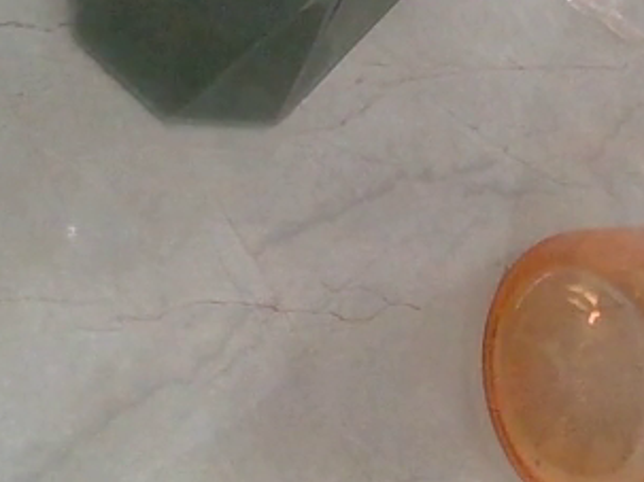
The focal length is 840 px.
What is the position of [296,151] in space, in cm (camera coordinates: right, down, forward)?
(-0.8, -2.9, 27.4)

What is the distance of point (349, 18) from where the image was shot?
8.06 inches

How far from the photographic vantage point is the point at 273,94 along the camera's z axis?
250mm

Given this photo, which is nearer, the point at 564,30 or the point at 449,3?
the point at 449,3

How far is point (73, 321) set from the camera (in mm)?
230

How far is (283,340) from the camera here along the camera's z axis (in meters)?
0.255

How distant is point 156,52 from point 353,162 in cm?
8.0

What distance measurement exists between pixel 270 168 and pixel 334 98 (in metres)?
0.038

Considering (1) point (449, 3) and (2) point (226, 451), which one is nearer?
(2) point (226, 451)

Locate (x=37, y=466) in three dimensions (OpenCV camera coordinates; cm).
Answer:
(-7.2, 5.7, 21.7)

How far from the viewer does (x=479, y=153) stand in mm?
308

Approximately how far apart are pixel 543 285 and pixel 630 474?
3.02 inches

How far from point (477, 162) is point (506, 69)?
46 millimetres

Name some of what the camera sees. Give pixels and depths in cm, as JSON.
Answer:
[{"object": "orange cup", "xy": [596, 381], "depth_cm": 29.0}]

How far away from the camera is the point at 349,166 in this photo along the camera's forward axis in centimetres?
28.1

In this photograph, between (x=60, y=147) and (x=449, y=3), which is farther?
(x=449, y=3)

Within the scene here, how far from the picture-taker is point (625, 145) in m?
0.344

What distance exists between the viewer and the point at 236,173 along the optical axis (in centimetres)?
26.3
